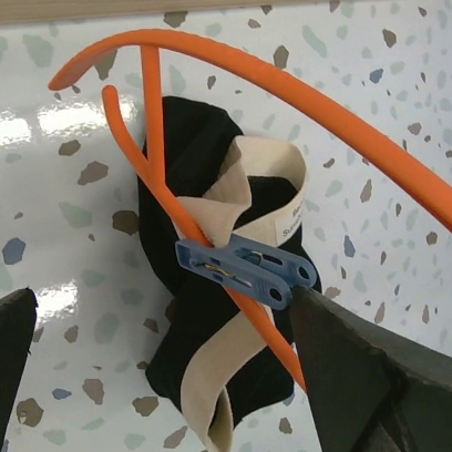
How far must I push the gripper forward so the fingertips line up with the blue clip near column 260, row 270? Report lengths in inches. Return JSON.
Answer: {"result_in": 0.3}
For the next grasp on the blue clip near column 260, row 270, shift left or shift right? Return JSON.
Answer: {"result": "right"}
